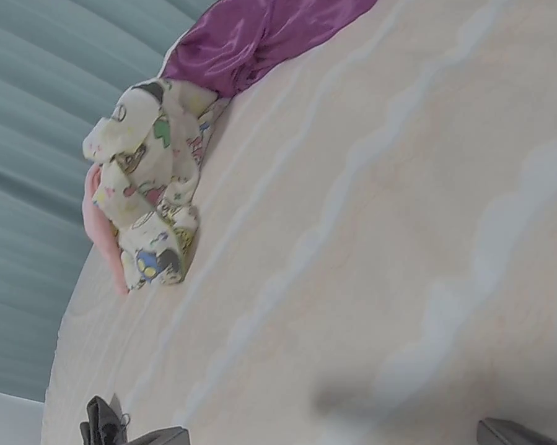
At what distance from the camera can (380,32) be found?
0.195 m

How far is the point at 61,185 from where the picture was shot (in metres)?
1.481

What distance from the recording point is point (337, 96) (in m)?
0.197

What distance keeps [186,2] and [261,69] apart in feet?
4.306

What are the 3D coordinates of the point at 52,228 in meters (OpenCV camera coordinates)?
(-1.204, -0.001, 1.558)

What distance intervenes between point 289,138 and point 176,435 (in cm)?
18.7

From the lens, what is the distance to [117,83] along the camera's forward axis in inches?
53.60

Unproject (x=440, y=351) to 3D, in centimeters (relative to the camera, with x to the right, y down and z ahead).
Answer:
(4.8, 3.8, 8.2)

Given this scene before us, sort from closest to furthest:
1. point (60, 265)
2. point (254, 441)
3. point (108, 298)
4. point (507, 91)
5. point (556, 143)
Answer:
point (556, 143), point (507, 91), point (254, 441), point (108, 298), point (60, 265)

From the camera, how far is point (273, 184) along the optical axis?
208 mm

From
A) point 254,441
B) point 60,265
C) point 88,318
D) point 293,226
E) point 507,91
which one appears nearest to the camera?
point 507,91

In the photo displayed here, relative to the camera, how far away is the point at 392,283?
4.19 inches

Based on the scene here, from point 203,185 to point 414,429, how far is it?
29.6 cm

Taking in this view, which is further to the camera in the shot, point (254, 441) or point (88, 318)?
point (88, 318)

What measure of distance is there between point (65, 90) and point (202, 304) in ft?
5.108

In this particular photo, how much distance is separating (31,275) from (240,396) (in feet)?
6.740

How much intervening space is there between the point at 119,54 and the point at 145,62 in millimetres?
118

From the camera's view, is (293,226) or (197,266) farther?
(197,266)

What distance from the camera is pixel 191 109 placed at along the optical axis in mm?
389

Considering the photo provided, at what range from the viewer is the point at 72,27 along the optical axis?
1180 mm

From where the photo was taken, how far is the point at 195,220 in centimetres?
29.0

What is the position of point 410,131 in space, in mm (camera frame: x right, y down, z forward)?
(57, -41, 132)

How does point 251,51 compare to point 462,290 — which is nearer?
point 462,290
